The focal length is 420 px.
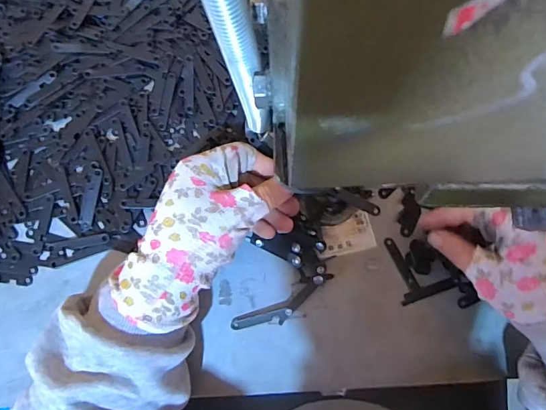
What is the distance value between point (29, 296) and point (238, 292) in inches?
6.81

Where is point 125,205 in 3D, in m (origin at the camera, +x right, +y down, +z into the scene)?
(-0.124, 0.000, 0.363)

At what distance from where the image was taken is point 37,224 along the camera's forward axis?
0.368 meters

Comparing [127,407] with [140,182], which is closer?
[127,407]

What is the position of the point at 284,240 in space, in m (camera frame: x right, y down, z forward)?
(0.009, 0.029, 0.346)

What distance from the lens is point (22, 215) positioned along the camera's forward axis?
0.369 m

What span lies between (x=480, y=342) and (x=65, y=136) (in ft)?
1.307

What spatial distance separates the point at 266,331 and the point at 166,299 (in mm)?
105

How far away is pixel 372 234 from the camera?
0.361 metres

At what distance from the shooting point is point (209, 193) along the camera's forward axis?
28.6 cm

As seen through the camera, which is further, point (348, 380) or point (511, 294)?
point (348, 380)

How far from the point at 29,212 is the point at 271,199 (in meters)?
0.216

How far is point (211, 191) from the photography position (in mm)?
287

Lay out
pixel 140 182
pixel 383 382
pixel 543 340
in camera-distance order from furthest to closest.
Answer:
pixel 140 182 > pixel 383 382 > pixel 543 340

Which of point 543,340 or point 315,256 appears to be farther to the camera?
point 315,256

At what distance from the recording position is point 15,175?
37.6cm

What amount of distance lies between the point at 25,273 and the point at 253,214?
211 millimetres

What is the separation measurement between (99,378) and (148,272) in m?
0.072

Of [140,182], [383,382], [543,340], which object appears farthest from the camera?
[140,182]

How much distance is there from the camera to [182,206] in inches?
11.08

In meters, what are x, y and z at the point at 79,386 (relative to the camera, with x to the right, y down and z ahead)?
(-0.119, 0.112, 0.266)

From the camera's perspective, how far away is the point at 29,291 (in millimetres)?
360

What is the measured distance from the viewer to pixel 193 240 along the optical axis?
0.276 meters
